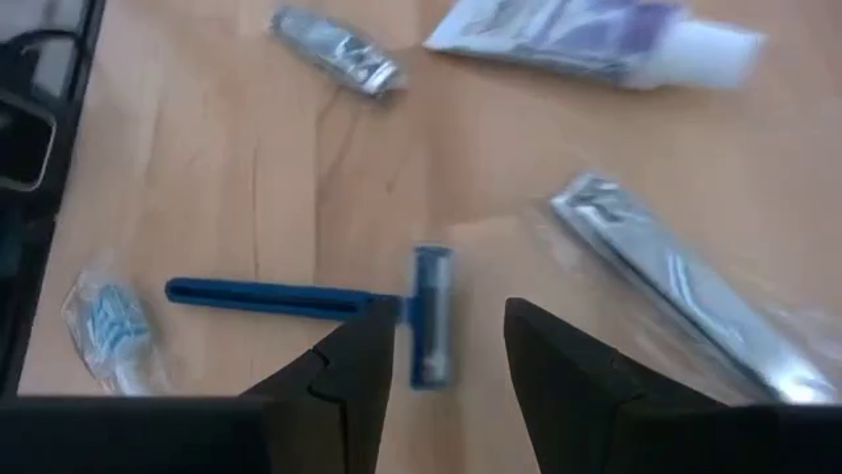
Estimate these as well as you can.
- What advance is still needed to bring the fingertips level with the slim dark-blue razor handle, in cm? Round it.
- 3 centimeters
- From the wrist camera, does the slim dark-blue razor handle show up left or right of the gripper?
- Left
